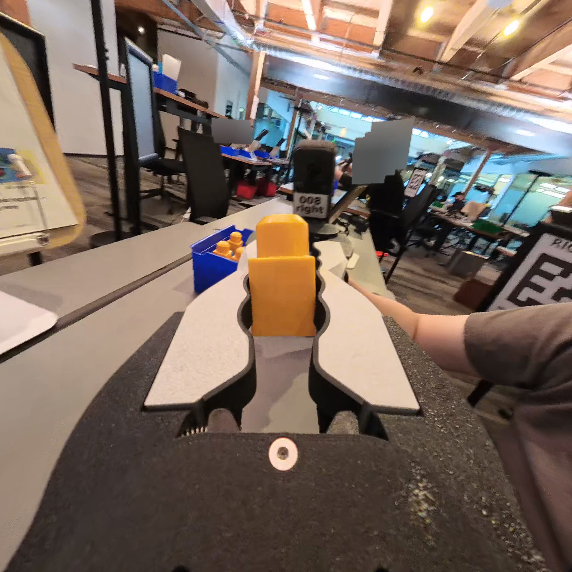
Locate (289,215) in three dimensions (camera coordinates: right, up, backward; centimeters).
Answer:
(0.2, 3.5, -11.8)

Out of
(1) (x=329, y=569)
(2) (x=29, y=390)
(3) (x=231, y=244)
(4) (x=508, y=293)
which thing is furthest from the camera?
(4) (x=508, y=293)

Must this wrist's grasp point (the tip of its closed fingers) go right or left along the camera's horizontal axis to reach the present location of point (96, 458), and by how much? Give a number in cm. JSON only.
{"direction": "left", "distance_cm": 4.0}

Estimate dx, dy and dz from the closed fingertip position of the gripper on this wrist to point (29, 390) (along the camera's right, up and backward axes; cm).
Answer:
(-28.5, -12.4, -12.4)

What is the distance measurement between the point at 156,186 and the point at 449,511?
4684 mm

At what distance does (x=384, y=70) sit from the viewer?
14.337 feet

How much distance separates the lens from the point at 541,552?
247 mm

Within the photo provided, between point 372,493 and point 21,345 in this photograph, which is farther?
point 21,345

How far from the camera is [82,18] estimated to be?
364.9cm

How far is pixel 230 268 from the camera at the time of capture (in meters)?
0.455

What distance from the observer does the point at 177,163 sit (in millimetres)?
3008

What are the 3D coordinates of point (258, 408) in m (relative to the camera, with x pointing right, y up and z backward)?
(-0.037, -0.164, -0.320)

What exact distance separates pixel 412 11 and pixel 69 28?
5132 millimetres

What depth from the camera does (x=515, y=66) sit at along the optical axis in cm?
393.6

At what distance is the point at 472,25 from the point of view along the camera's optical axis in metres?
3.198

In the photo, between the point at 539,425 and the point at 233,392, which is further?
the point at 539,425

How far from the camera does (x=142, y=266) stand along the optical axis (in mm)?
540

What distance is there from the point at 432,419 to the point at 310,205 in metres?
0.250

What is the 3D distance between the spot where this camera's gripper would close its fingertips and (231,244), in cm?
47.4

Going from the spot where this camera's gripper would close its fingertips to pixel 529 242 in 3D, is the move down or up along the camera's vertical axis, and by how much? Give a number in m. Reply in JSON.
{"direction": "up", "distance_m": 0.109}

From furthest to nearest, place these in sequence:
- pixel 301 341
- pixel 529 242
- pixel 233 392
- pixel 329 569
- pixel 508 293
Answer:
pixel 508 293, pixel 529 242, pixel 301 341, pixel 233 392, pixel 329 569

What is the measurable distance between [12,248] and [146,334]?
18.3 centimetres

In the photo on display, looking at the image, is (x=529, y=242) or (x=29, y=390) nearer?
(x=29, y=390)

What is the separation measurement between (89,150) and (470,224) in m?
6.845

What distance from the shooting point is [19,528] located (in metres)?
0.184

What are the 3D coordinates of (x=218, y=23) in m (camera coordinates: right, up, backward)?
(-1.184, 4.608, -4.211)

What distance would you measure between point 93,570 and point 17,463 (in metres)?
0.301
